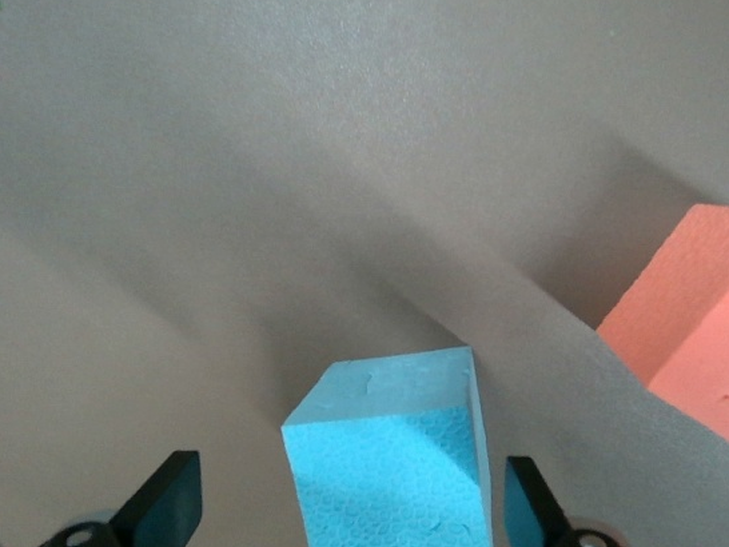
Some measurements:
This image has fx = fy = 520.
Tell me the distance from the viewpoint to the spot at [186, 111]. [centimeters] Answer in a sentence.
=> The camera is separated from the spot at [186, 111] by 21.0 centimeters.
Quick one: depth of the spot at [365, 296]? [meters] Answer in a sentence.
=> The distance from the camera to the spot at [365, 296] is 0.210 meters.
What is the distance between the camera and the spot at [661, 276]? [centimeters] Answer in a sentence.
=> Measured from the camera, the spot at [661, 276] is 17.2 centimeters away.
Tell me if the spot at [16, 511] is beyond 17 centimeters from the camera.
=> yes
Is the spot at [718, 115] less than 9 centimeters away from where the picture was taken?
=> no
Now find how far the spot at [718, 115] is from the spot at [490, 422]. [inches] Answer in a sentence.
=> A straight line from the spot at [490, 422] to the spot at [718, 115] would be 5.6 inches long.
